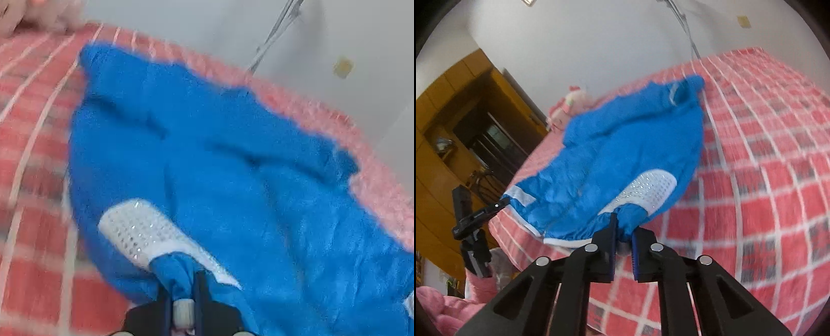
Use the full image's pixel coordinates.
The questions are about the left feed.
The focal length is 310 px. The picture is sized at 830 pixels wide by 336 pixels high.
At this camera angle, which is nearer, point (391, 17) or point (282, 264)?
point (282, 264)

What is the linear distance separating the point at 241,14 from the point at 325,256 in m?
1.134

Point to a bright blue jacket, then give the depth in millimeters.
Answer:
(231, 189), 323 millimeters

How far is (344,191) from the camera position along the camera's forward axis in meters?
0.478

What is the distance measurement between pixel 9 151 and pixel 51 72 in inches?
8.43

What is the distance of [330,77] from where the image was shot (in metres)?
1.382

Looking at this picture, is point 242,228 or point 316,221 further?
point 316,221

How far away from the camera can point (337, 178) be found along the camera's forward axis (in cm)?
47.6

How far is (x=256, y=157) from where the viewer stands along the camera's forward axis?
1.321 ft

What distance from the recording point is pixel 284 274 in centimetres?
26.0

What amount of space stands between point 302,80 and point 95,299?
1408mm

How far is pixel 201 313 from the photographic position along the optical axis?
88 millimetres

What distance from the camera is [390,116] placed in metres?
1.551

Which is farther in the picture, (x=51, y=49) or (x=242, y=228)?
(x=51, y=49)

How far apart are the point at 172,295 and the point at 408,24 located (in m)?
1.724

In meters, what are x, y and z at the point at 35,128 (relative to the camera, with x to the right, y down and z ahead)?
(-0.181, -0.047, 0.290)

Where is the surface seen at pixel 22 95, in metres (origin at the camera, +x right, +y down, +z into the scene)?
(-0.228, -0.099, 0.330)

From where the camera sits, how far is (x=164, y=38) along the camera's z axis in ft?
3.911
